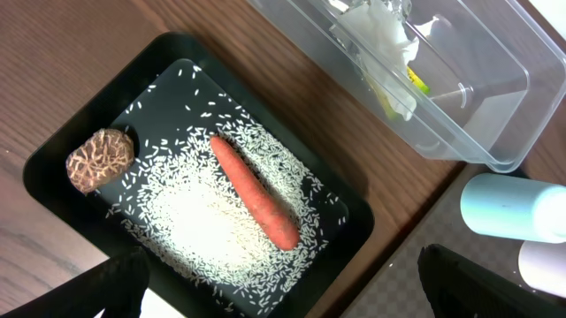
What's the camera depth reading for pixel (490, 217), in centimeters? roughly 31.7 centimetres
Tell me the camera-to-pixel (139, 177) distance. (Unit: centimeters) roughly 28.0 centimetres
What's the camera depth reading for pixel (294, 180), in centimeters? roughly 31.1 centimetres
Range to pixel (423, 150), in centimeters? roughly 32.4 centimetres
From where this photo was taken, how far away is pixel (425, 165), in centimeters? roughly 34.6 centimetres
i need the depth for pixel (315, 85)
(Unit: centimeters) roughly 32.0 centimetres
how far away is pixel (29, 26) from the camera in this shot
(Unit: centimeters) roughly 26.5 centimetres
